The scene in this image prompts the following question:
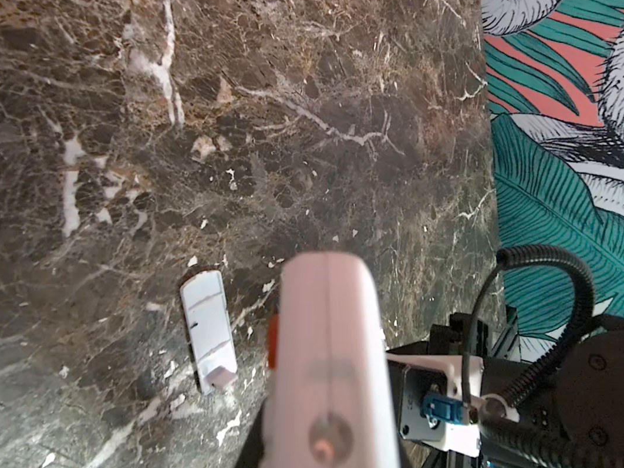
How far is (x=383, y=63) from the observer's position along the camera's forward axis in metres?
0.381

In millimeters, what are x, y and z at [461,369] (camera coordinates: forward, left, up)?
(245, -90, -75)

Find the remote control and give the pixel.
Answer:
[330, 387]

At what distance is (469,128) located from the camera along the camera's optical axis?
0.590 m

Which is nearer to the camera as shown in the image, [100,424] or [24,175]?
[24,175]

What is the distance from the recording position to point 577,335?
21.4cm

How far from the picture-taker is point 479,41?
2.079 ft

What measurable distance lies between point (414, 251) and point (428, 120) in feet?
0.508

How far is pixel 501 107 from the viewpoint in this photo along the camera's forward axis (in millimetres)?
727

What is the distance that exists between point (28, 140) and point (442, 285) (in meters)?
0.449

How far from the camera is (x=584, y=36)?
628 mm

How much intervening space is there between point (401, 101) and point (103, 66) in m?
0.307

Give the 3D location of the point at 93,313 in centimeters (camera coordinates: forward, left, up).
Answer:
(18.1, 9.6, -3.2)

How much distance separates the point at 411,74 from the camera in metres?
0.432

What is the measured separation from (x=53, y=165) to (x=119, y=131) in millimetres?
32

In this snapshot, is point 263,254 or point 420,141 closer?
point 263,254

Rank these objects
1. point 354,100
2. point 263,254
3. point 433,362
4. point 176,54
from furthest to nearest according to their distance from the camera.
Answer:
1. point 354,100
2. point 263,254
3. point 433,362
4. point 176,54

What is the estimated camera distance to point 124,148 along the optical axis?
0.187 meters
